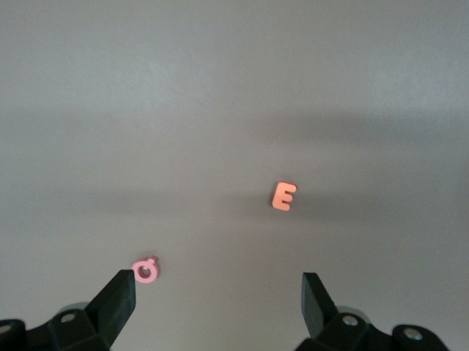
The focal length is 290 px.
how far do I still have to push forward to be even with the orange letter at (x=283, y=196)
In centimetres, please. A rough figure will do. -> 16 cm along the approach axis.
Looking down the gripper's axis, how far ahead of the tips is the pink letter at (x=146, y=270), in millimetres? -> I'd say 199 mm.
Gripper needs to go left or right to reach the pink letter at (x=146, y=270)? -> The pink letter at (x=146, y=270)? left.
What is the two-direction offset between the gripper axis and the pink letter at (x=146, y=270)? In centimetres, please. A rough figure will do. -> It's 11 cm to the left and 8 cm down in the gripper's frame.
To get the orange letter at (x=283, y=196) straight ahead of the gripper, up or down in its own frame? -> The gripper should go up.
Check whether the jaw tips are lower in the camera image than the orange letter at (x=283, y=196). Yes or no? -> Yes.
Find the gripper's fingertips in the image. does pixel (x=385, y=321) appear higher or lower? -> In the image, pixel (x=385, y=321) appears lower than the gripper's fingertips.
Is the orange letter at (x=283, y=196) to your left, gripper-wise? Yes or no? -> no
